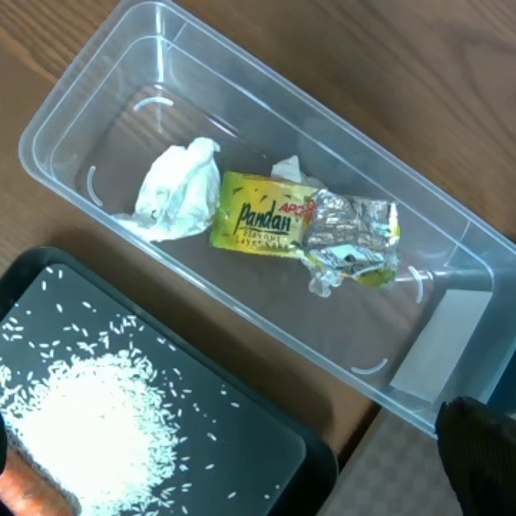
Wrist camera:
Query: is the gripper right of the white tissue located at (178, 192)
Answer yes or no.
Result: yes
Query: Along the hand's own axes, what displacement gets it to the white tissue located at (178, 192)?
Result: left: 28 mm, then down: 30 mm, then forward: 242 mm
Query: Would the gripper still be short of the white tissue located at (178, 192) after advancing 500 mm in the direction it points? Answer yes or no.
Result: no
